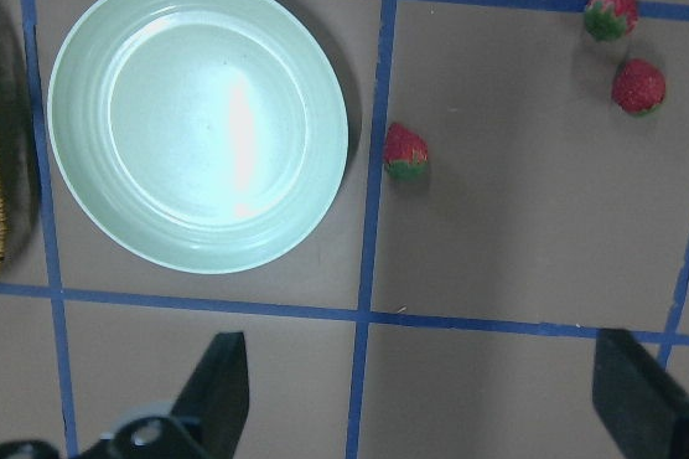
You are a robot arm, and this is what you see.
- Am I, at my fingertips, closer than 10 cm to the strawberry at (x=611, y=10)? Reply YES or NO.
- NO
- Quick one: lateral offset from the jaws to the plate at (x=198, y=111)? Use centimeters.
- 13.9 cm left to line up with the plate.
- How far in front of the tool tip does the plate sit along the approach axis, ignoring sideways offset? Use centimeters.
- About 24.7 cm, forward only.
